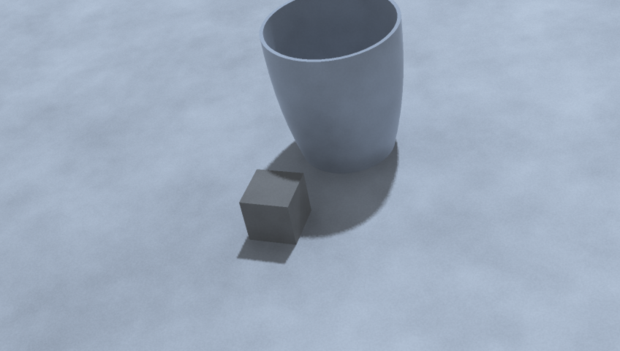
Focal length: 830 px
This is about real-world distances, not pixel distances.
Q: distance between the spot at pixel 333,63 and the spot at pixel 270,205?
7.2cm

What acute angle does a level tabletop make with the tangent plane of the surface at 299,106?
85 deg

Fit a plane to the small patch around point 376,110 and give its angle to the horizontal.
83 deg

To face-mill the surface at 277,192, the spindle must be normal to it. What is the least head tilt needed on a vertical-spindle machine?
0 deg

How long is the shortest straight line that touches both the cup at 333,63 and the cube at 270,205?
2.4cm

